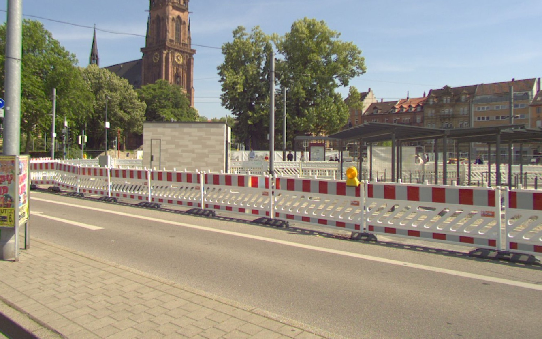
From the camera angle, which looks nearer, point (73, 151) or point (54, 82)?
point (54, 82)

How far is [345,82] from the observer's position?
188 feet

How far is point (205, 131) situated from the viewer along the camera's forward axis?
17413mm

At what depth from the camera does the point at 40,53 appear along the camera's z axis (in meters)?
57.1

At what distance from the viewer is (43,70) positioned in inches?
2098

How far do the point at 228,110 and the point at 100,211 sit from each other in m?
49.0

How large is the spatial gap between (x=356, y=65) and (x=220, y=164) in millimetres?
44020

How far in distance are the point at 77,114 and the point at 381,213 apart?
5662cm

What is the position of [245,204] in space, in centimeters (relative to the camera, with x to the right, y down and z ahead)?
(-80, 104, 1253)

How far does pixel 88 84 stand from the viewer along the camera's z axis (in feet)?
204

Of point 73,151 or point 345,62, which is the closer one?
point 345,62

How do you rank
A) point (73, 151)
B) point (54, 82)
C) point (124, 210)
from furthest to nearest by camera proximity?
point (73, 151) > point (54, 82) > point (124, 210)

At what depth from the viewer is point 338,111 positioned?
188 ft

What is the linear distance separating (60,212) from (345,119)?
50.2 m

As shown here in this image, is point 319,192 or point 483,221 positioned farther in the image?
point 483,221

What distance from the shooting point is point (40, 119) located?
5334 centimetres

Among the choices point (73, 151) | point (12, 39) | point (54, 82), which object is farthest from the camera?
point (73, 151)

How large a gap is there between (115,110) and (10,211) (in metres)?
59.1

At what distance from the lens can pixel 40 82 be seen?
53.6 metres

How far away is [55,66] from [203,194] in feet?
164

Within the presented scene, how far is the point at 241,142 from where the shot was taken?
58718mm

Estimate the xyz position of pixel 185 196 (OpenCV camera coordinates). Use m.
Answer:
(-3.07, 0.93, 14.38)

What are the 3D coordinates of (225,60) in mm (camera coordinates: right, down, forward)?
(-7173, -16918, 63448)
